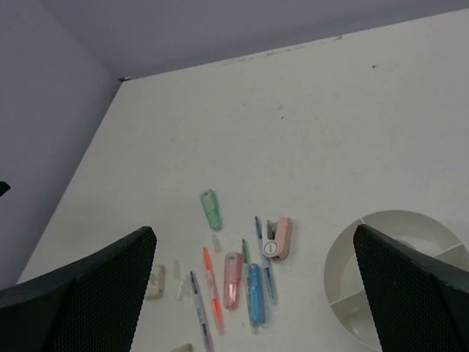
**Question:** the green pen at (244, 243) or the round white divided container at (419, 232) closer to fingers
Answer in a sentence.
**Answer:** Among the green pen at (244, 243) and the round white divided container, the end effector's fingertips are closer to the round white divided container.

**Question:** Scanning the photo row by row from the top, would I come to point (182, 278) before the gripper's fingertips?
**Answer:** No.

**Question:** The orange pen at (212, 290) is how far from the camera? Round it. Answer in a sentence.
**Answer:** Measured from the camera, the orange pen at (212, 290) is 53 centimeters away.

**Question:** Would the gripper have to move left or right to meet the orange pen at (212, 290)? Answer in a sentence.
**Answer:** Relative to the end effector, the orange pen at (212, 290) falls on the left.

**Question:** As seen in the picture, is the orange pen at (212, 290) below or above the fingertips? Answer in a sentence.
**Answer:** The orange pen at (212, 290) appears below the fingertips in the picture.

